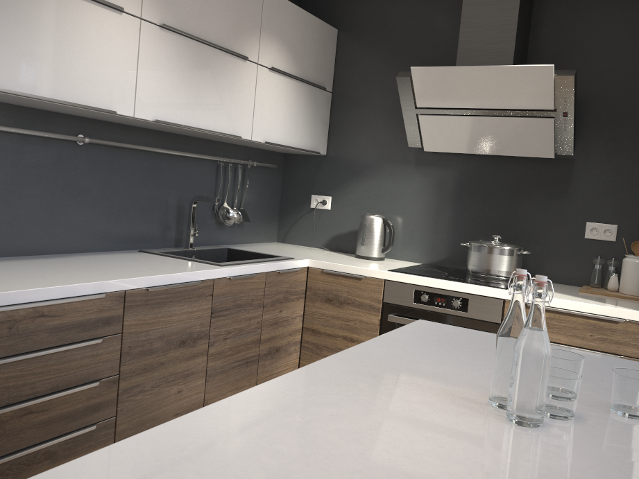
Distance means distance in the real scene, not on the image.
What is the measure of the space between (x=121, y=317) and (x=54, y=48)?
3.21ft

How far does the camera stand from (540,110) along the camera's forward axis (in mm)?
3072

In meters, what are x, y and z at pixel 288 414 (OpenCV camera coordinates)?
(-0.05, 0.30, 1.04)

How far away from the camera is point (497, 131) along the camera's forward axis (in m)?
3.25

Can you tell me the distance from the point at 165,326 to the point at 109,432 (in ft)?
1.41

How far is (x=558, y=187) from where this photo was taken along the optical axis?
327cm

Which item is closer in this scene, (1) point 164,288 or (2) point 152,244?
(1) point 164,288

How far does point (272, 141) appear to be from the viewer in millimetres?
3388

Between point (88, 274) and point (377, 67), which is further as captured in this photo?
point (377, 67)

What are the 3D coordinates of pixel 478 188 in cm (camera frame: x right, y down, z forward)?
(90, -29, 348)

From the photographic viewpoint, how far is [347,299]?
323cm

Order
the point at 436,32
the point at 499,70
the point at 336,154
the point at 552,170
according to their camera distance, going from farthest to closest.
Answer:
1. the point at 336,154
2. the point at 436,32
3. the point at 552,170
4. the point at 499,70

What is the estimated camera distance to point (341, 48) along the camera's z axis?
152 inches

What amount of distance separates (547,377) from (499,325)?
1818 mm

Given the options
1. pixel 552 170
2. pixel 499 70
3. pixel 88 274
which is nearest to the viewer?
pixel 88 274

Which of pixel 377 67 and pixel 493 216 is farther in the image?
pixel 377 67

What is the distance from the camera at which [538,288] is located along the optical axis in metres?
1.09

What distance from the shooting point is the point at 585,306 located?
2.67m

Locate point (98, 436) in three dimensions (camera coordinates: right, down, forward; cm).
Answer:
(-78, 69, 217)

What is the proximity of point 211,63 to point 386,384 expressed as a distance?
2065 millimetres

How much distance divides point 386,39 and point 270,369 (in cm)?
207

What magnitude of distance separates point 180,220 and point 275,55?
3.37 ft

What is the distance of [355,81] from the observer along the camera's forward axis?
3.83 m
